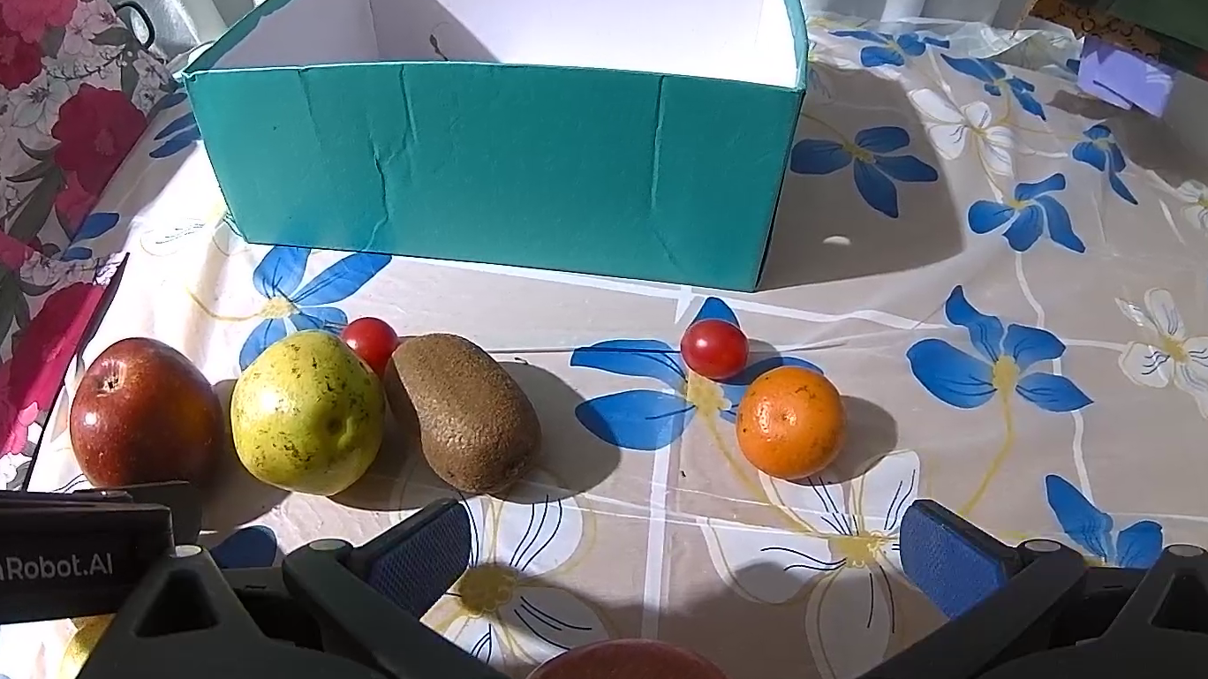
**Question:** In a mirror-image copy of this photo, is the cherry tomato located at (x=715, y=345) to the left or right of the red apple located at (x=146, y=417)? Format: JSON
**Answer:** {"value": "left"}

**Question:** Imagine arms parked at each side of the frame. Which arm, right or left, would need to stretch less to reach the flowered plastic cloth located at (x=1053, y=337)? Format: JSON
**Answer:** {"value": "right"}

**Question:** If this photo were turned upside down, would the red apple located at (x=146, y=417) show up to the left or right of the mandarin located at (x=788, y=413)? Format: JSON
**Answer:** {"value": "right"}

